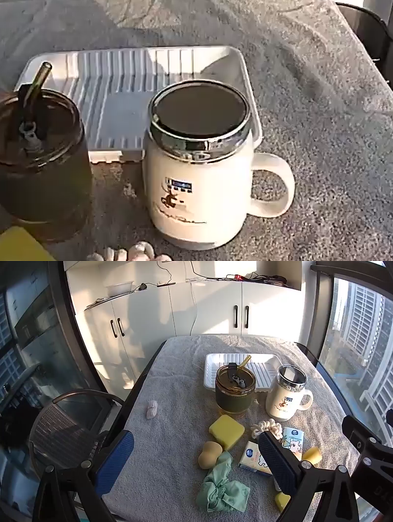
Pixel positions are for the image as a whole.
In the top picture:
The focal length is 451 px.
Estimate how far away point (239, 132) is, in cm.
31.6
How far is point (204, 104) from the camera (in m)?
0.33
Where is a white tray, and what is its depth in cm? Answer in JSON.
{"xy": [142, 67], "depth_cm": 56.5}
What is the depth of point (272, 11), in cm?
73.1
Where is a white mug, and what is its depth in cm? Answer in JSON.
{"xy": [196, 170], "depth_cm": 31.4}
